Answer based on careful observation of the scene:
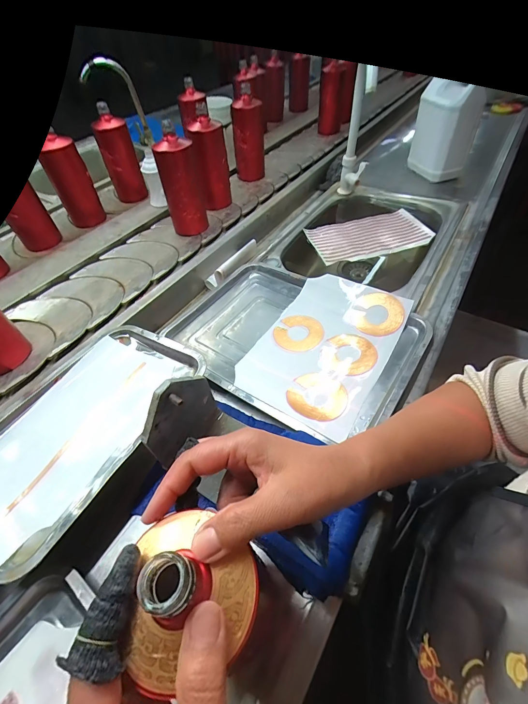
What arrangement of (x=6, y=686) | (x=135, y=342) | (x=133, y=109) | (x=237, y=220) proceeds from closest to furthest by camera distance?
(x=6, y=686), (x=135, y=342), (x=237, y=220), (x=133, y=109)

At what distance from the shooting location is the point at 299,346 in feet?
1.705

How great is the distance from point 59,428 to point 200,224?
1.740 ft

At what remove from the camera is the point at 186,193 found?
66.5 cm

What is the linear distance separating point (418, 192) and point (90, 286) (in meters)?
0.855

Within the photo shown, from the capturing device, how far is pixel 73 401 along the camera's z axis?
437mm

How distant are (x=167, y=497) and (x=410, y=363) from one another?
382 mm

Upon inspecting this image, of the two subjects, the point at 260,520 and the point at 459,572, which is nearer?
the point at 260,520

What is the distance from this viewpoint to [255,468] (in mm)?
205

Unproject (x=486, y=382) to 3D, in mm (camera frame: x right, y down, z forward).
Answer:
(221, 30, 313)

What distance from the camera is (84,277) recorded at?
26.04 inches

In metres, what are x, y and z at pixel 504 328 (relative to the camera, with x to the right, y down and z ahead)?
(0.826, -0.081, 1.079)

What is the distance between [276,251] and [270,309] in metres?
0.193

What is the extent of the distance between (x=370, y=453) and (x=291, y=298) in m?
0.404

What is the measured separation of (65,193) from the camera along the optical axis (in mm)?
770

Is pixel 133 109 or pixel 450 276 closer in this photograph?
pixel 450 276

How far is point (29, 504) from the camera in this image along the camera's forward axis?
1.112ft

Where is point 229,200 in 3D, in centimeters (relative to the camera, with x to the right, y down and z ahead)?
(-9.3, -40.9, 84.7)

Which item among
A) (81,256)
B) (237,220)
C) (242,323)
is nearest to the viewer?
(242,323)

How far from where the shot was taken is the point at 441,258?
25.24 inches

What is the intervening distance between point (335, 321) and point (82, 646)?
0.486 metres

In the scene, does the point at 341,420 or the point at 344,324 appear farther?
the point at 344,324

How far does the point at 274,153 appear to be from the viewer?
103.9 centimetres
